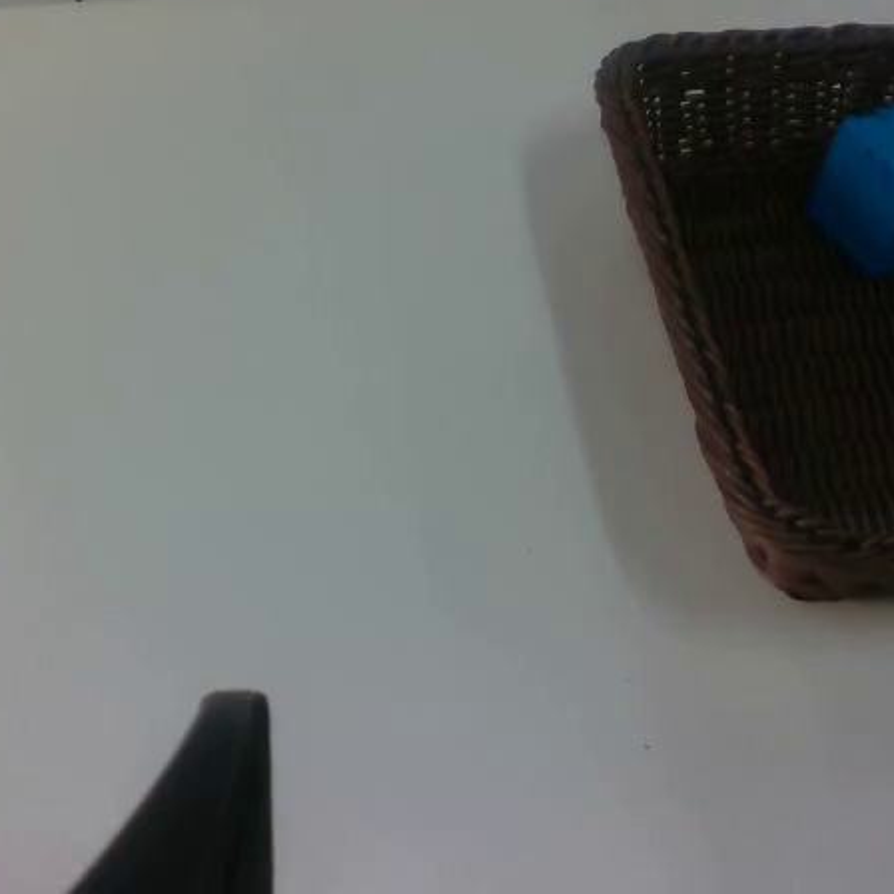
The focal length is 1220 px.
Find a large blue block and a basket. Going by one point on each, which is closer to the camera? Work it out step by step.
Large blue block: pixel (879, 184), depth ≈ 52.4 cm
Basket: pixel (695, 356), depth ≈ 44.9 cm
Compare the depths: 44.9 < 52.4
Closer: basket
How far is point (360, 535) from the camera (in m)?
0.481
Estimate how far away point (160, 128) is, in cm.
65.2
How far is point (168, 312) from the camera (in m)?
0.564
